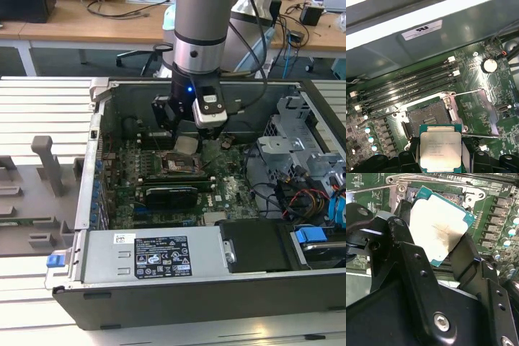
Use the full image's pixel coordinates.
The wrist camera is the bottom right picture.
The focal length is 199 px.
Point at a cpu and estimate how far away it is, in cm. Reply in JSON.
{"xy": [439, 230], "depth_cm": 14.4}
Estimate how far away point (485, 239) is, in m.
0.23
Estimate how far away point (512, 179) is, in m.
0.20
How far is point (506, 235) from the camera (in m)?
0.23
